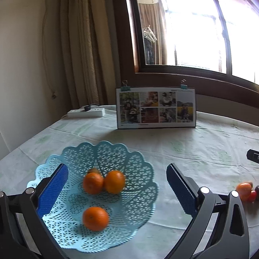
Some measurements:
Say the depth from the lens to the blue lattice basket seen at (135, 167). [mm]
219mm
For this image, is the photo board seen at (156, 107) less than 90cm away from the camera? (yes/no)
yes
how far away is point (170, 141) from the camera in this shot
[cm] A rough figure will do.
35cm
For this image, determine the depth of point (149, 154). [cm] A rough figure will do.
30cm
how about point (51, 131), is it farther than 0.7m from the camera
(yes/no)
no
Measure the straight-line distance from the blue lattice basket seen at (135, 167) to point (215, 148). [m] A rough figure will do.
0.27m
